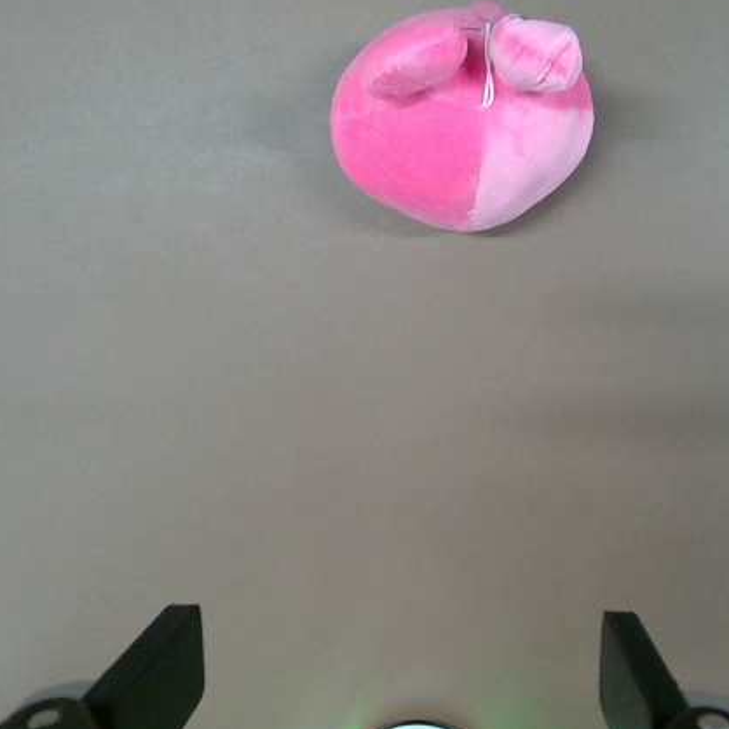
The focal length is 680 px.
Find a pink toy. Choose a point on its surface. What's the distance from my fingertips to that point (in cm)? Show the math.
Where the fingertips would meet: pixel (402, 653), depth ≈ 16.4 cm
Pink toy: pixel (464, 110), depth ≈ 40.9 cm
Ahead = object depth - fingertip depth = 40.9 - 16.4 = 24.5 cm
Right of the fingertips ≈ 2.2 cm
Down from the fingertips ≈ -23.7 cm
Total distance = √(ahead² + right² + down²) = √(24.5² + 2.2² + (-23.7)²) = 34.2 cm
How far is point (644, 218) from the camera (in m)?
0.55
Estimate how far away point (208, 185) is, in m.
0.56
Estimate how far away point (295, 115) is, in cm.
54.5
